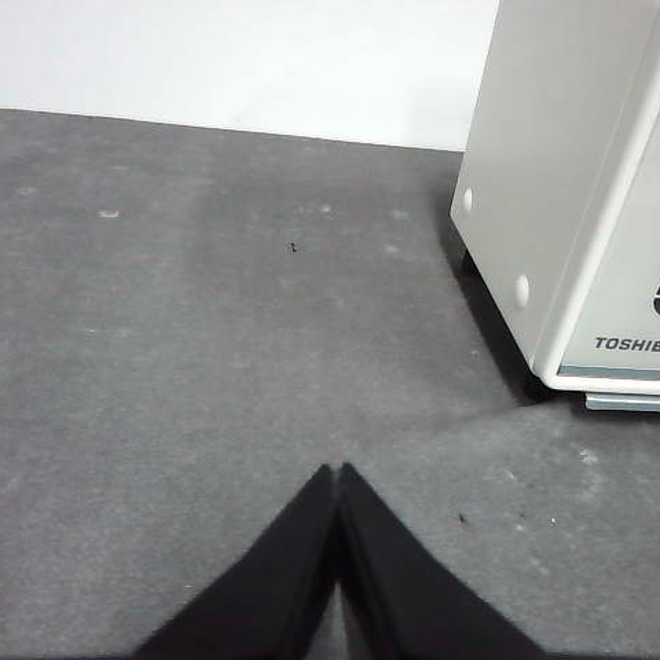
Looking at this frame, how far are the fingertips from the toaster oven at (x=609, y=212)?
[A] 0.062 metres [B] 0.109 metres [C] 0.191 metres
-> [C]
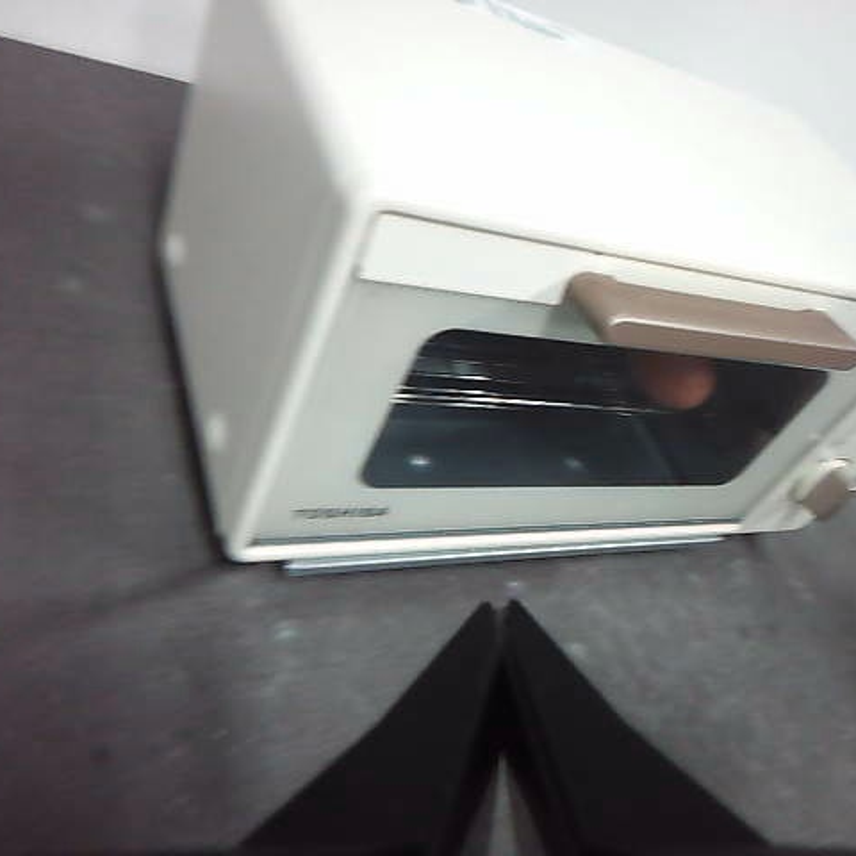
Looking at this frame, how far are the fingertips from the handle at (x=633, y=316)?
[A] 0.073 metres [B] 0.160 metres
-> [B]
